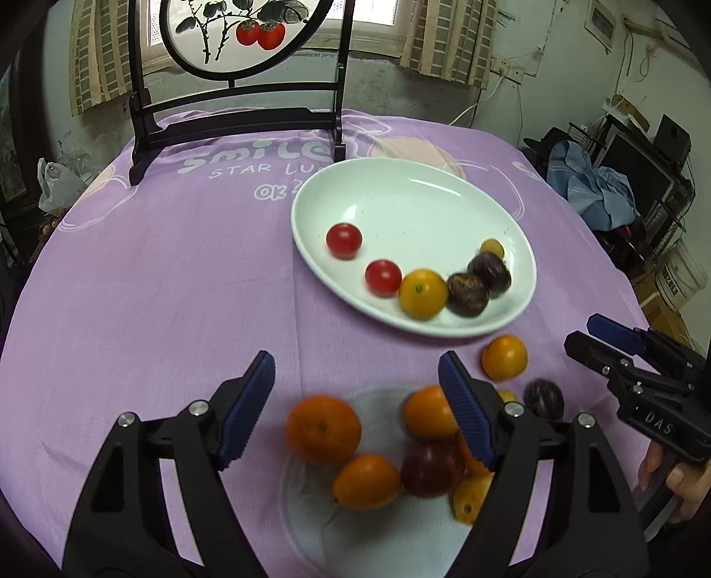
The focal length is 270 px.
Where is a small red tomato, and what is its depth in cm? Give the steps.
Location: (383, 275)
Edge pixels: (383, 259), (383, 297)
Apparent span = 297 − 259 = 38 px
True span ≈ 3.0 cm
Distance = focal length × true span / apparent span = 270 × 3.0 / 38 = 21.3 cm
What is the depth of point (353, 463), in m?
0.13
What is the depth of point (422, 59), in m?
0.62
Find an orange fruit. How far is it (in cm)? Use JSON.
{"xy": [324, 430], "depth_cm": 13.3}
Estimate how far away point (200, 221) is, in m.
0.26
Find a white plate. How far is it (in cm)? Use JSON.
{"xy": [418, 217], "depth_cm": 30.4}
